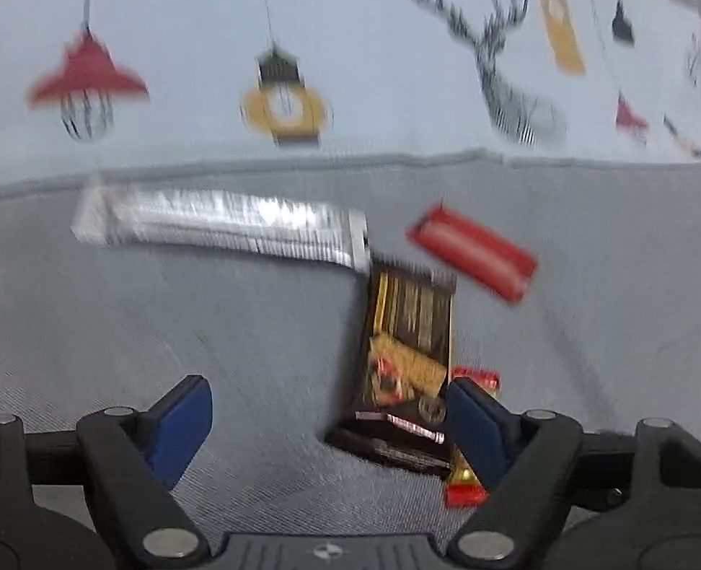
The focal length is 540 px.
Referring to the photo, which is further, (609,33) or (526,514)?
(609,33)

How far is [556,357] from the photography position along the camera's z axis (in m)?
0.29

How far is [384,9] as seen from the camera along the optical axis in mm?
423

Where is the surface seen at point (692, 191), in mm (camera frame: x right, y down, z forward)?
(430, -111, 566)

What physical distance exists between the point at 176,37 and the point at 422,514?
32.9 cm

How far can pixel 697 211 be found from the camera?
0.52m

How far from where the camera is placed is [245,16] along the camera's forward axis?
35.6 cm

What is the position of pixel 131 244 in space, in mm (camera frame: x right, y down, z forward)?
(-114, -21, 264)

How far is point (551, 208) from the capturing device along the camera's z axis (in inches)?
16.34

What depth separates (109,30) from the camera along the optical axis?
1.004 ft

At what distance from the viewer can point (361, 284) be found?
0.952ft

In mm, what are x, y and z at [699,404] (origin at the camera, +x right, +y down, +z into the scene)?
(235, 83, 300)

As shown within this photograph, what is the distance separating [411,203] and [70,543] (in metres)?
0.33

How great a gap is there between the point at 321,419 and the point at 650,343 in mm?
245

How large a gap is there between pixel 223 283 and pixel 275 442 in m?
0.09

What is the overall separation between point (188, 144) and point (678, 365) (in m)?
0.36

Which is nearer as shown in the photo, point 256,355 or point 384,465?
point 384,465

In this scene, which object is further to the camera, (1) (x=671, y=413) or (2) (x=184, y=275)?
(1) (x=671, y=413)

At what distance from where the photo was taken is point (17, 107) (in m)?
0.28

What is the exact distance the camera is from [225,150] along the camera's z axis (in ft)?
1.09

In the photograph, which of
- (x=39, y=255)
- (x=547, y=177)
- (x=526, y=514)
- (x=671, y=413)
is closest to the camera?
(x=526, y=514)

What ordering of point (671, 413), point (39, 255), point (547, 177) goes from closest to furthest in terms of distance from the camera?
point (39, 255)
point (671, 413)
point (547, 177)

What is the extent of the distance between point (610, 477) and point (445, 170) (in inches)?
13.31
